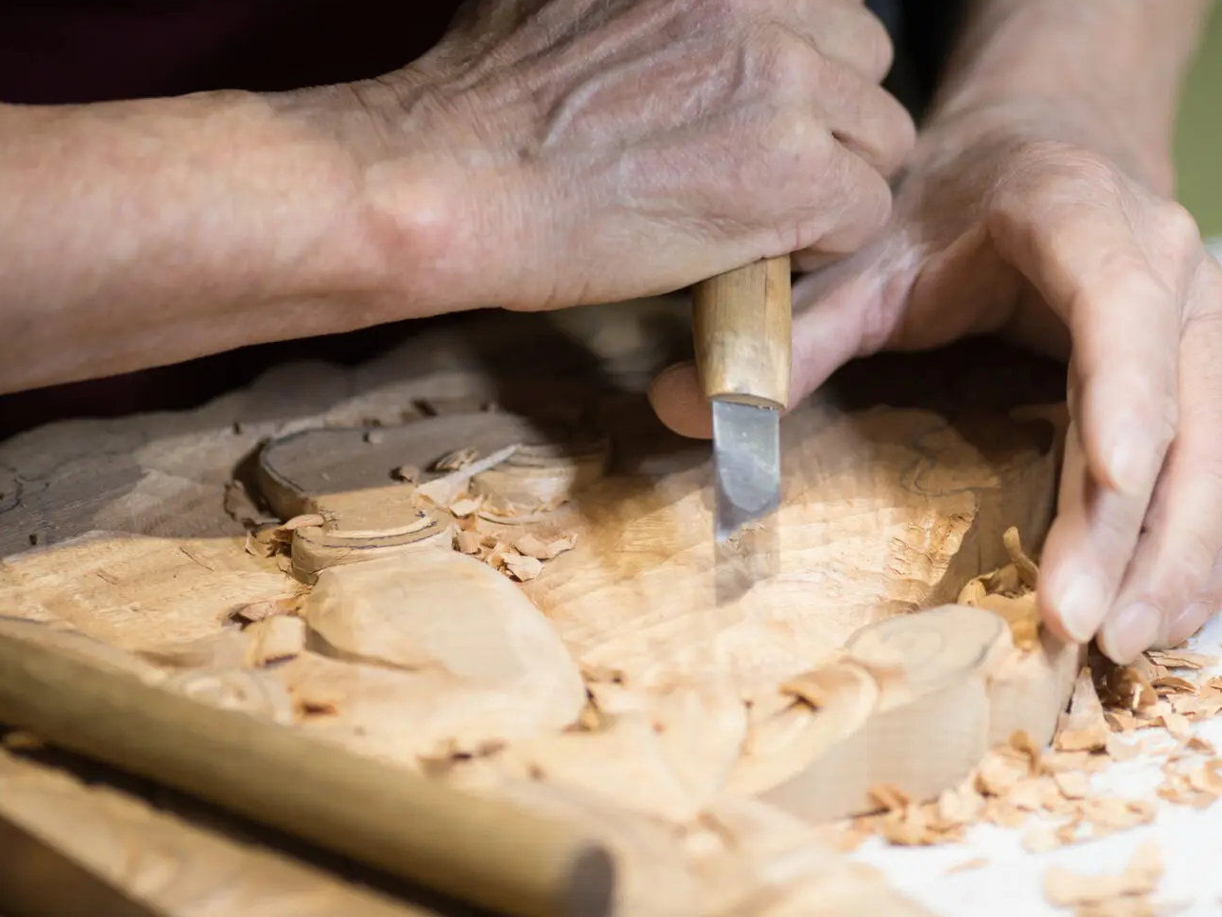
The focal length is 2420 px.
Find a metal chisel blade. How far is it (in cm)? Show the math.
Position in the image: (744, 463)
Endpoints: (741, 527), (744, 404)
Apparent size = sqrt((744 - 741)^2 + (527 - 404)^2) = 123 px
Physical size ≈ 2.4 cm
Depth = focal length * physical size / apparent size = 2420 * 2.4 / 123 = 47.2 cm
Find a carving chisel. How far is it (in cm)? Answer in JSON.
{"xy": [752, 289], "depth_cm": 49.7}
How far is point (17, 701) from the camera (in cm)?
39.7
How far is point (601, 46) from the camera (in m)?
0.494
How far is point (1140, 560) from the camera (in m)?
0.463
